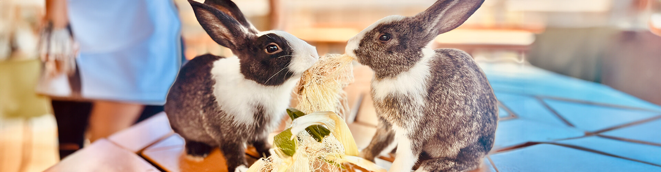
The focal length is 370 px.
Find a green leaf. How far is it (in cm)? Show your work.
Position in the image: (311, 129)
Edges: (287, 108), (325, 136)
Apparent size = sqrt((325 - 287)^2 + (136 - 108)^2) = 47 px
Real size ≈ 5.2 cm
Depth = focal length * real size / apparent size = 370 * 5.2 / 47 = 40.9 cm
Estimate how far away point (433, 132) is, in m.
0.39
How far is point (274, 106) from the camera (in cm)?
43.2
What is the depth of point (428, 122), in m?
0.39
